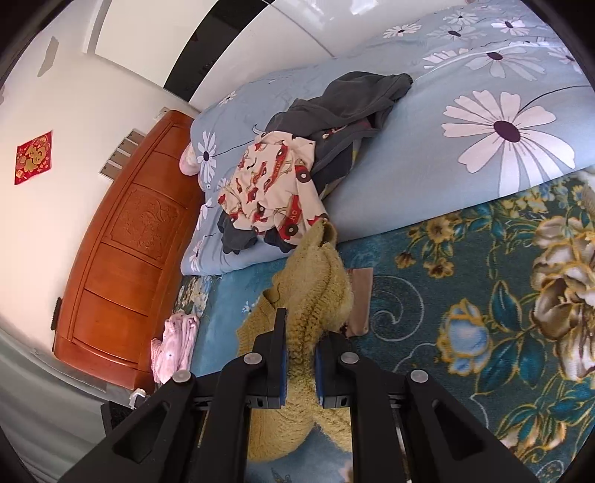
- Along the viewing direction, how far away is the small brown card? Measure in centimetres. Just the number.
= 32.6
- how far away is the wooden headboard from the camera in this shot
Measure in centimetres. Just the number.
= 94.5
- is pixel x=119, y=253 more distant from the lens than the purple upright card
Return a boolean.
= not in frame
